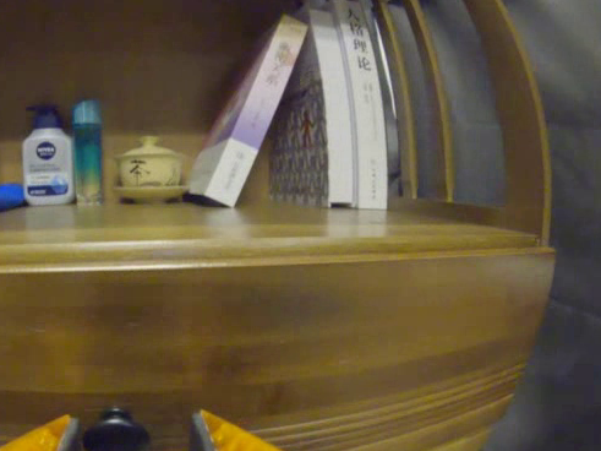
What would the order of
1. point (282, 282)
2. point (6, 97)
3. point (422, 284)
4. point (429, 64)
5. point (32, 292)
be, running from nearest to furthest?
point (32, 292)
point (282, 282)
point (422, 284)
point (429, 64)
point (6, 97)

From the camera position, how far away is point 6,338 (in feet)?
0.367

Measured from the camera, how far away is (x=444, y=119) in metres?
0.322

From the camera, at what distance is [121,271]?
5.03 inches

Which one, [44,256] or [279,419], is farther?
[279,419]

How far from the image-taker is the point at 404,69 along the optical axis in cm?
35.9

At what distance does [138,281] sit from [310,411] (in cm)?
11.0

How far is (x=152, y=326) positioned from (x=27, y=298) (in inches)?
1.94

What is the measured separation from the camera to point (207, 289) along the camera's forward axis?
0.465 feet

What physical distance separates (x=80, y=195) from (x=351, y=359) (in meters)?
0.378

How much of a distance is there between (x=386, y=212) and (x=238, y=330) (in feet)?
0.809

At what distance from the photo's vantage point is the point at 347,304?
6.62 inches

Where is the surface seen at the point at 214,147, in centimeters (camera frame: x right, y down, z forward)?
(-8.4, -9.2, 39.5)

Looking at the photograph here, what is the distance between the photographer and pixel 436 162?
1.117 feet

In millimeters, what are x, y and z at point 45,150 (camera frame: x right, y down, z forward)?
(-280, -108, 375)

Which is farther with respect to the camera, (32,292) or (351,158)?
(351,158)

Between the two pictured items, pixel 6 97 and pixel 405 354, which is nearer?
pixel 405 354

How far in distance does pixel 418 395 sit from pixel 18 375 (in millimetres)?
204

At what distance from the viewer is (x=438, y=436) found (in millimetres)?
216

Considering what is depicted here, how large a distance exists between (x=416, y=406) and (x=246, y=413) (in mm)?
108

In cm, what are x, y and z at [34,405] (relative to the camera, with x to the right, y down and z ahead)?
(-10.1, 8.5, 11.7)

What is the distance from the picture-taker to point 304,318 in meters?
0.161

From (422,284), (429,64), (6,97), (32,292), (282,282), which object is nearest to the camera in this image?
(32,292)
